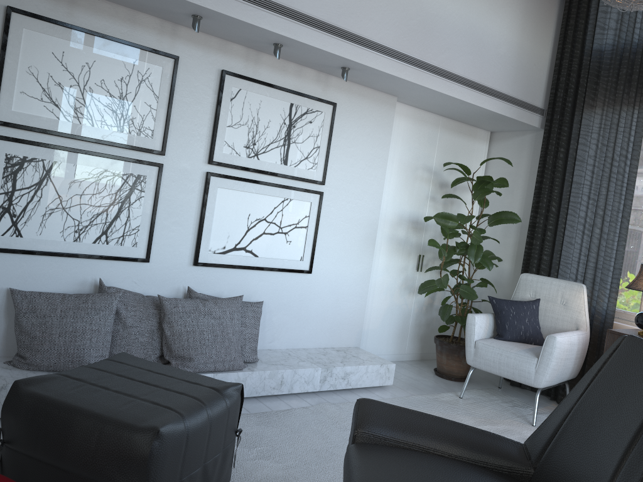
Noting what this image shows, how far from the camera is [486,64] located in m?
3.73

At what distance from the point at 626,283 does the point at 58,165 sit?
11.2ft

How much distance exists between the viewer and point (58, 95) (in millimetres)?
2589

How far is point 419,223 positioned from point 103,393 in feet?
9.47

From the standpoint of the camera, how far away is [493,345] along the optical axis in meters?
3.40

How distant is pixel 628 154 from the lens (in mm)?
3562

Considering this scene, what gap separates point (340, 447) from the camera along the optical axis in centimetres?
248

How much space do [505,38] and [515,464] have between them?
3.02 m

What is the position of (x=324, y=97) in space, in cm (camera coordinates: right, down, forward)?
(2, -76, 347)

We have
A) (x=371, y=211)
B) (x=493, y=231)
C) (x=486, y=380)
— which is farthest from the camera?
(x=493, y=231)

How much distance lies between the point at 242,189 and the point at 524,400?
7.56ft

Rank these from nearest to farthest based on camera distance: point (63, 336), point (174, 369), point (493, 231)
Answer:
point (174, 369) → point (63, 336) → point (493, 231)

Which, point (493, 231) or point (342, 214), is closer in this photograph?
point (342, 214)

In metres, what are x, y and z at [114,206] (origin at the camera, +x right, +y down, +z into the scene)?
(-1.04, -0.06, 2.78)

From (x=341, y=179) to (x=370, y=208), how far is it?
1.06 ft

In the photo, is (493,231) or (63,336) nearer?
(63,336)

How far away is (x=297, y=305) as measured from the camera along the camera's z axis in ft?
11.5

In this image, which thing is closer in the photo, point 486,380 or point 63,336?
point 63,336

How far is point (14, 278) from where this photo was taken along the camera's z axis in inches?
101

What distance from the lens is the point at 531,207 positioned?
13.4ft

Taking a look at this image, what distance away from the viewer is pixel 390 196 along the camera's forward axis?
400 centimetres

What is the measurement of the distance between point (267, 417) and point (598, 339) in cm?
222

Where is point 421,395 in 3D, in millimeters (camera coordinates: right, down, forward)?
(614, 1085, 3410)
